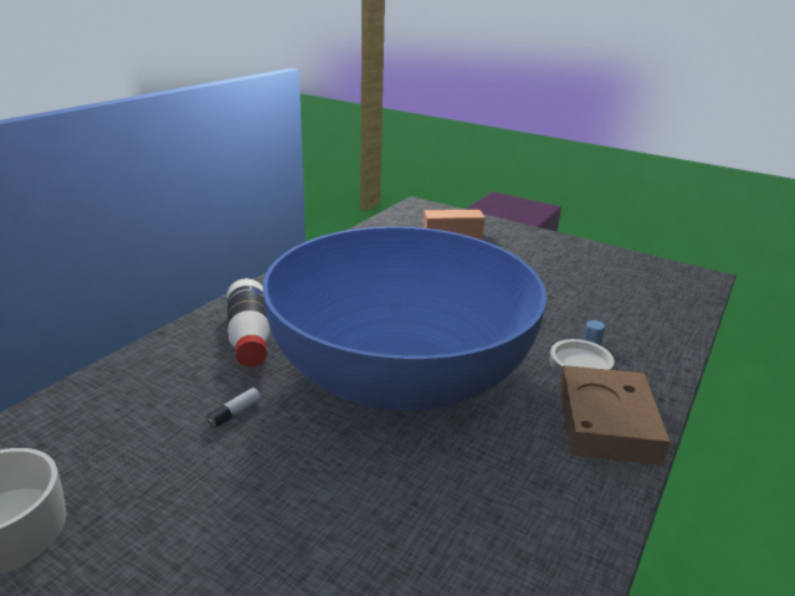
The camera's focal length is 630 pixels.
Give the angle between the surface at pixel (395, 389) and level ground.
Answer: 75°
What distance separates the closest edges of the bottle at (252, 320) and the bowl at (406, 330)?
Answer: 2.6 cm
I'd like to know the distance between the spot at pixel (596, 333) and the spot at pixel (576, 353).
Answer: 3.1 cm
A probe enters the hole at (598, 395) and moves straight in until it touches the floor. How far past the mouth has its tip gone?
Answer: 0.3 cm
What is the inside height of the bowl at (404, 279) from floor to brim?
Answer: 9.9 cm
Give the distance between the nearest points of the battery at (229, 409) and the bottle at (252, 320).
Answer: 4.1 cm
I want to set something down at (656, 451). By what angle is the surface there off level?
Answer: 90°
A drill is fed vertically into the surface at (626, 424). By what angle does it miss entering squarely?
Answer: 0°
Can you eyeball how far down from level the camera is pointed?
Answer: 29°
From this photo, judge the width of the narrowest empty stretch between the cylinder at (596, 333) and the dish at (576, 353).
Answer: 0.7 cm
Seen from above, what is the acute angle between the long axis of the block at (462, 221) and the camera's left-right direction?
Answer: 6°
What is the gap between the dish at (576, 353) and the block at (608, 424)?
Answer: 1.1 cm
